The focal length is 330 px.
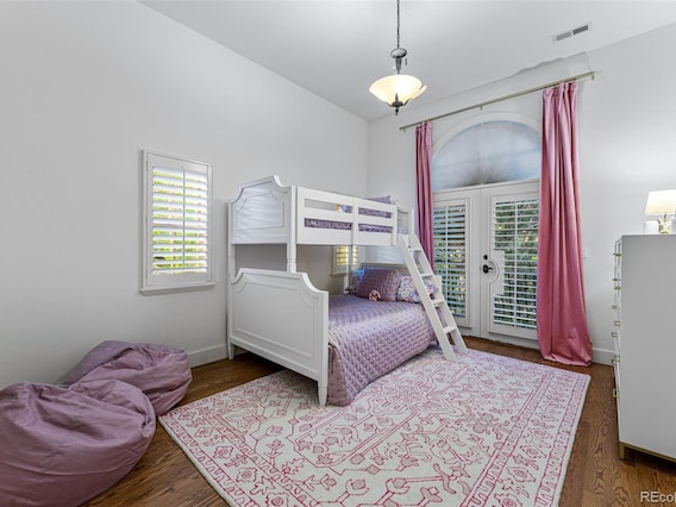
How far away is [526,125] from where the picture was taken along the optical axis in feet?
12.2

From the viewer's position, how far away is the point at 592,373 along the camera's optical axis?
2.95 m

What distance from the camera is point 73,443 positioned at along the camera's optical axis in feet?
4.67

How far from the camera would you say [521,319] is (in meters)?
3.72

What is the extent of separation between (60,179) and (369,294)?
299cm

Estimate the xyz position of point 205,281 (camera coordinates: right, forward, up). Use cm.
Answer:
(-126, 310, -26)

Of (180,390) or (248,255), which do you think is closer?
(180,390)

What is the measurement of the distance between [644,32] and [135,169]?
4625 mm

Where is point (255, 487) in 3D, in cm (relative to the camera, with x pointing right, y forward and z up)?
(-39, 153, -109)

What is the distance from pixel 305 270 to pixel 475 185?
2.38 meters

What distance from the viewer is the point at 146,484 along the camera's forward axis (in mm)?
1551

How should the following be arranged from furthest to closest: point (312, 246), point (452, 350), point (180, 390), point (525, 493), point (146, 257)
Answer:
1. point (312, 246)
2. point (452, 350)
3. point (146, 257)
4. point (180, 390)
5. point (525, 493)

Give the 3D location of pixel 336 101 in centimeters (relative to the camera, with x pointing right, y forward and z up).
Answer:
(-3, 443, 206)

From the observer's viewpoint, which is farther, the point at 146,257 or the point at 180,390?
the point at 146,257

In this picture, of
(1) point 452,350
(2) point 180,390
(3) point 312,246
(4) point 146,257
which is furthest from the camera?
(3) point 312,246

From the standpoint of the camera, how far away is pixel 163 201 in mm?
2810

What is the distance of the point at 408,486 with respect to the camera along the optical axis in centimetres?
154

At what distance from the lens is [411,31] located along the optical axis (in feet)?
9.73

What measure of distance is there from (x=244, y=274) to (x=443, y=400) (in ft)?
6.48

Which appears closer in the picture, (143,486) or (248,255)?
(143,486)

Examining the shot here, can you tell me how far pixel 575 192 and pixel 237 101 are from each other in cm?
352

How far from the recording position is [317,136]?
4.29 metres

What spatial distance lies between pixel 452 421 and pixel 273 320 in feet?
5.02
